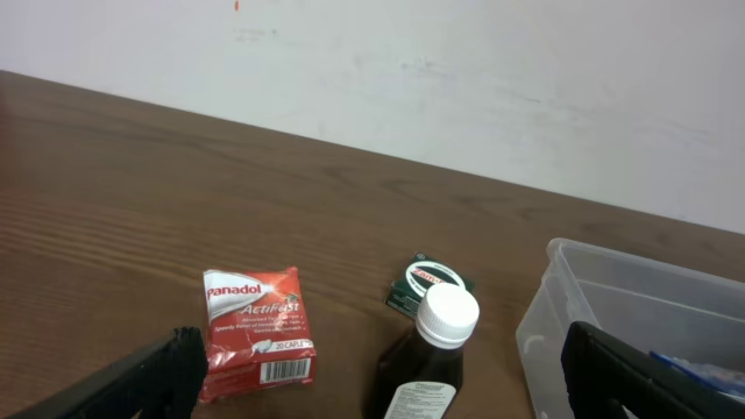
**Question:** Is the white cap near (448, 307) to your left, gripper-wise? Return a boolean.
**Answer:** false

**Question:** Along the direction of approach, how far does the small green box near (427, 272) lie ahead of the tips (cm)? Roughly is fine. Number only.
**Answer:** 22

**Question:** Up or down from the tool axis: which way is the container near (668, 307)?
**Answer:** down

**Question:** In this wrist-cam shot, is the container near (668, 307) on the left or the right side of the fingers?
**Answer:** right

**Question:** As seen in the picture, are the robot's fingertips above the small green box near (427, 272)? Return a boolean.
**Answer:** false

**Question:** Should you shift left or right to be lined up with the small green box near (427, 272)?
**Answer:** right

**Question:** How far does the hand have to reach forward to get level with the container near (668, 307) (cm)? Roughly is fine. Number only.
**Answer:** 18

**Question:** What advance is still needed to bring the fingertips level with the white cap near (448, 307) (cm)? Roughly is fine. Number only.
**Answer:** 8

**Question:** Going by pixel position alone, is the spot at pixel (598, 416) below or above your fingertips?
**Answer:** below

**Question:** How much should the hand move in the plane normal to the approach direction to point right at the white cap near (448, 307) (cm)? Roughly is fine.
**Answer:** right by 4 / down by 6

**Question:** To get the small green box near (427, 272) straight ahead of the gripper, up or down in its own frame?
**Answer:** down

